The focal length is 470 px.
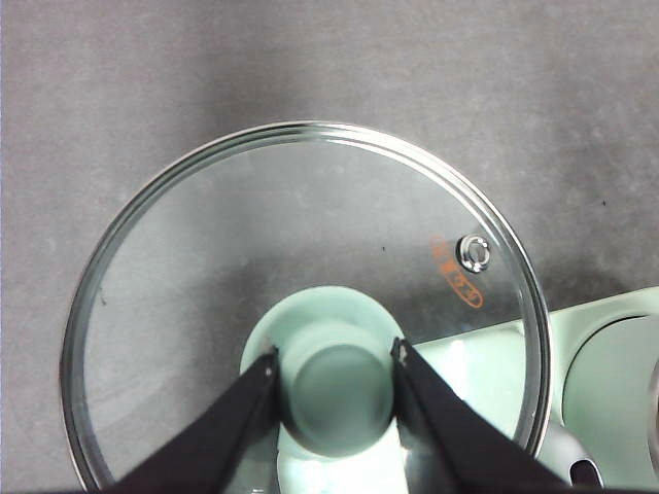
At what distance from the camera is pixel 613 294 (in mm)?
431

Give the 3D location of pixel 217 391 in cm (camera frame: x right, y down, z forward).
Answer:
(-9.3, 11.3, 36.6)

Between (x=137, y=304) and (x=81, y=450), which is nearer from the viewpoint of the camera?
(x=81, y=450)

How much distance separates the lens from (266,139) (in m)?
0.152

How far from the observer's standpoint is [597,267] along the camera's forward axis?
1.428ft

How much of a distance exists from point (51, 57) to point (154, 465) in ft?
1.457

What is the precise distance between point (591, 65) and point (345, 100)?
26.3 cm

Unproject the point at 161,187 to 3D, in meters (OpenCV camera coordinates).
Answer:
(-0.054, -0.018, 0.145)

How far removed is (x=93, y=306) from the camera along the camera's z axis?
0.468 feet

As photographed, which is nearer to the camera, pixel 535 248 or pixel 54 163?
pixel 54 163

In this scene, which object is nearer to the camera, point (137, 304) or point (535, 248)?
point (137, 304)

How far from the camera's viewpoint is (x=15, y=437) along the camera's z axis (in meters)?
0.340

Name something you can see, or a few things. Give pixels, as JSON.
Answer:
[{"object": "glass lid", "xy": [256, 226]}]

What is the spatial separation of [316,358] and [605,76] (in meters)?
0.510

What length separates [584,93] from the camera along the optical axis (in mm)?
474

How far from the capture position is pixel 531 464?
0.232ft

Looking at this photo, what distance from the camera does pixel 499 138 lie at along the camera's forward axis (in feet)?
1.476

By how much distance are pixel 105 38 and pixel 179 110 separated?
93 mm
